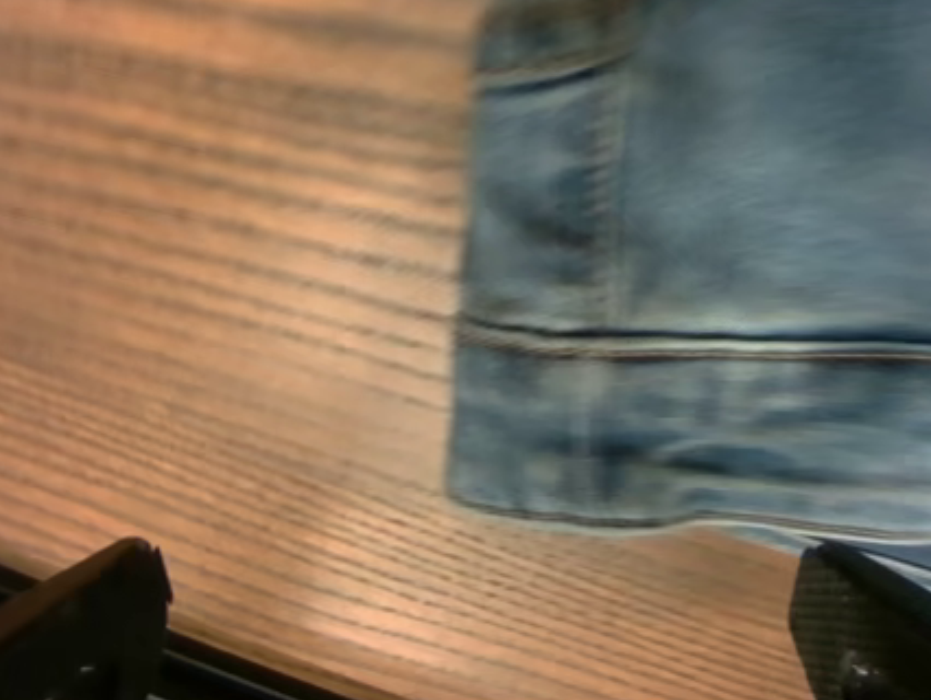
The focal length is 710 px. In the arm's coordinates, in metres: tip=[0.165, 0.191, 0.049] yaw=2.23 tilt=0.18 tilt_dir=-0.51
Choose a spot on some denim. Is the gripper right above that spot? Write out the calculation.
Denim: at (822, 324)
Where the gripper would land: (526, 361)
Offset right in the picture ~ 0.055 m
Offset up in the picture ~ 0.013 m
Picture right, in the arm's axes = (cos(yaw), sin(yaw)) = (cos(2.23), sin(2.23)) = (-0.612, 0.790)
Picture up, in the arm's axes = (-sin(yaw), cos(yaw)) = (-0.790, -0.612)
Move = offset right * picture right + offset up * picture up = 0.055 * (-0.612, 0.790) + 0.013 * (-0.790, -0.612) = (-0.044, 0.035) m
New position = tip + move = (0.165, 0.191) + (-0.044, 0.035) = (0.121, 0.226) m
Length of the move = sqrt((-0.044)**2 + 0.035**2) = 0.056 m
Lined up (within 0.02 m)? 0.056 >= 0.02, so no
